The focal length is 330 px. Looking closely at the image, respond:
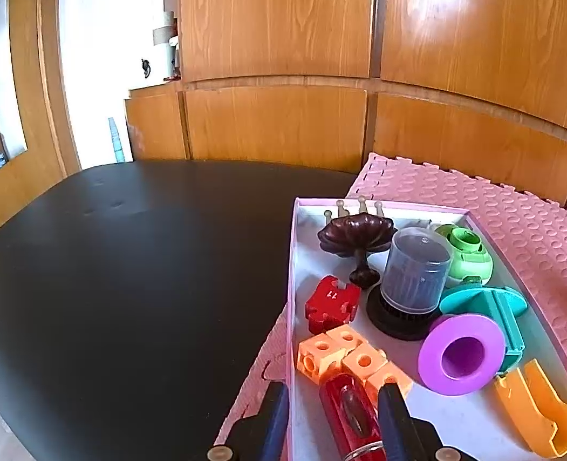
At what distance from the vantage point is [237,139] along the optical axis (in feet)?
2.119

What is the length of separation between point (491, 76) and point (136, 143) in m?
0.775

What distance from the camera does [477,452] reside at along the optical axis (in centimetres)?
13.3

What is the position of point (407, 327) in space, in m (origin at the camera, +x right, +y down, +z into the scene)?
(0.083, 0.064, 0.206)

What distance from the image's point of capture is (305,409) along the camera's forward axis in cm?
17.0

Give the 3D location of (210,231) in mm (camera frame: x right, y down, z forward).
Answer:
(-90, -1, 402)

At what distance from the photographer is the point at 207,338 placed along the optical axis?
0.246 m

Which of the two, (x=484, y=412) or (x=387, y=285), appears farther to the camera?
(x=387, y=285)

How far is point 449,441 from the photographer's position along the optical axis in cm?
14.2

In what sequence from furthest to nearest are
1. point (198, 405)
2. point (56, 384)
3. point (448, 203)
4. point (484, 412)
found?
point (448, 203)
point (56, 384)
point (198, 405)
point (484, 412)

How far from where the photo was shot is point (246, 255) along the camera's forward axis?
34.6 centimetres

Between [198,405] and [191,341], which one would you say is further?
[191,341]

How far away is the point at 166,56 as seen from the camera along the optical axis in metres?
0.714

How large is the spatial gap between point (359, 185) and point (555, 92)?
1.196 ft

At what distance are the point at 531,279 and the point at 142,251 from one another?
439mm

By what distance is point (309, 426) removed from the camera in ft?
0.527

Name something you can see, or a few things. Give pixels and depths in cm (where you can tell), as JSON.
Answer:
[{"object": "purple ring", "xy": [462, 354]}, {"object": "orange cubes", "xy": [350, 356], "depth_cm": 17.7}, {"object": "grey canister", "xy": [412, 272], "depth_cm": 19.1}, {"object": "orange scoop", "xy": [535, 415], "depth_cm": 12.6}, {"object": "pink tray", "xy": [545, 331], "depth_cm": 17.7}]

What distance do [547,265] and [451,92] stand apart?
1.010 ft
